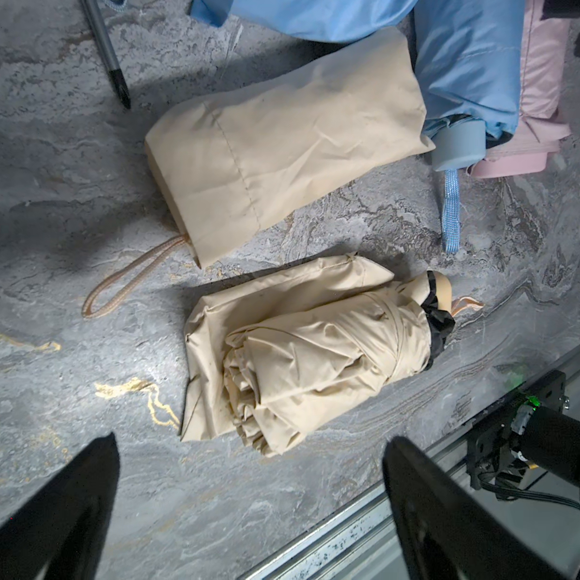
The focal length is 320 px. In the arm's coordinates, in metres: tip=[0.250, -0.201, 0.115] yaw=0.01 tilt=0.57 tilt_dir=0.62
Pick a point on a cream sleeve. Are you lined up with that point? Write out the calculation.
Cream sleeve: at (287, 136)
Going straight down, the gripper lands at: (167, 341)
Error right in the image ≈ 0.050 m
Error up in the image ≈ 0.102 m
Image right, in the arm's axes = (cos(yaw), sin(yaw)) = (cos(0.01), sin(0.01)) = (1.000, 0.010)
Image up, in the arm's axes = (-sin(yaw), cos(yaw)) = (-0.010, 1.000)
Move = error right · image right + error up · image up = 0.050 · (1.000, 0.010) + 0.102 · (-0.010, 1.000) = (0.049, 0.102) m
New position = tip + move = (0.250, -0.201) + (0.049, 0.102) = (0.299, -0.099) m
Distance to move = √(0.049² + 0.102²) = 0.113 m
Lined up (within 0.02 m)? 0.113 ≥ 0.02, so no
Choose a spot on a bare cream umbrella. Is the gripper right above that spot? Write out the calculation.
Bare cream umbrella: at (309, 351)
Going straight down, the gripper lands at: (167, 341)
Error right in the image ≈ 0.064 m
Error up in the image ≈ -0.001 m
Image right, in the arm's axes = (cos(yaw), sin(yaw)) = (cos(0.01), sin(0.01)) = (1.000, 0.010)
Image up, in the arm's axes = (-sin(yaw), cos(yaw)) = (-0.010, 1.000)
Move = error right · image right + error up · image up = 0.064 · (1.000, 0.010) + (-0.001) · (-0.010, 1.000) = (0.064, 0.000) m
New position = tip + move = (0.250, -0.201) + (0.064, 0.000) = (0.314, -0.201) m
Distance to move = √(0.064² + 0.000²) = 0.064 m
Lined up (within 0.02 m)? 0.064 ≥ 0.02, so no
